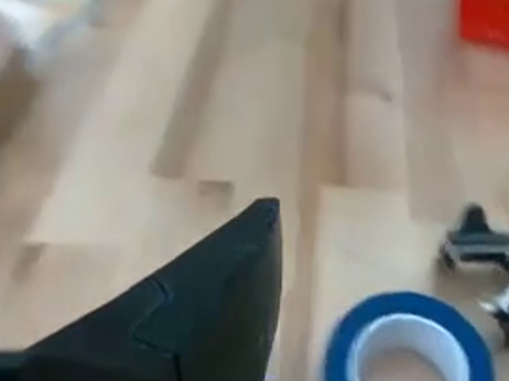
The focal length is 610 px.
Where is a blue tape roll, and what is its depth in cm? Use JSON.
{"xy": [401, 320], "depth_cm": 23.4}
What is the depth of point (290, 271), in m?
0.275
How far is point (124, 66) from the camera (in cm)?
37.8
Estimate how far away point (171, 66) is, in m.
0.380
